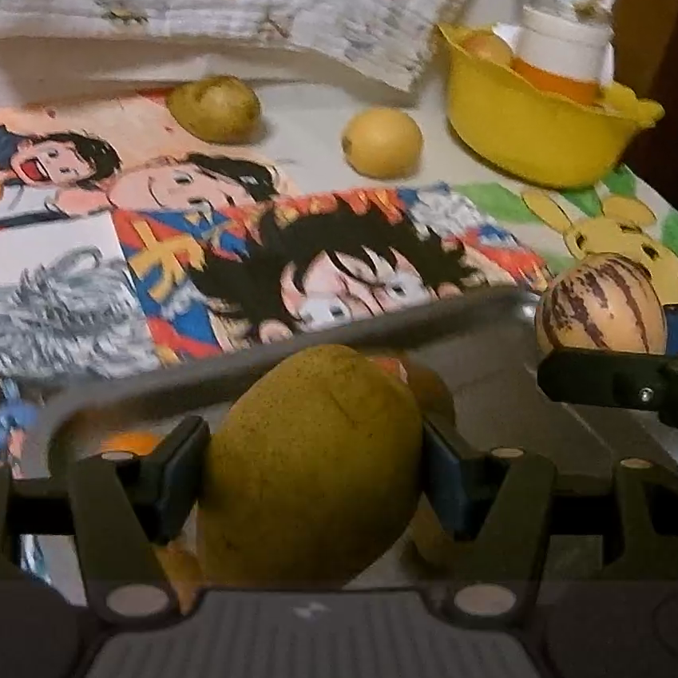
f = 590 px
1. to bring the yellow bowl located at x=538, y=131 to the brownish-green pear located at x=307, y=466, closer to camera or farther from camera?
closer
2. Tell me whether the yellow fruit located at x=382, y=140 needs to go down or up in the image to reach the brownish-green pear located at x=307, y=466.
down
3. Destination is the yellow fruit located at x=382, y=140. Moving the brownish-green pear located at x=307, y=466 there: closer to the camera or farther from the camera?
farther
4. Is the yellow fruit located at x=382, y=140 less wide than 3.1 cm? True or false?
False.
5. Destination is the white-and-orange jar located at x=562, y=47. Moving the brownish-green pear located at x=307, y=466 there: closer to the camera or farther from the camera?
farther
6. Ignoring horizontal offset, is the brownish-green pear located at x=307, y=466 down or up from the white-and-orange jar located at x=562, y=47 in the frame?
down
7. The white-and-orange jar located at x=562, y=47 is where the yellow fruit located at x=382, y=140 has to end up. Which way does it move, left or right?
right
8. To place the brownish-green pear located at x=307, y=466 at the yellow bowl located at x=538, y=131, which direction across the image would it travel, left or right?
right
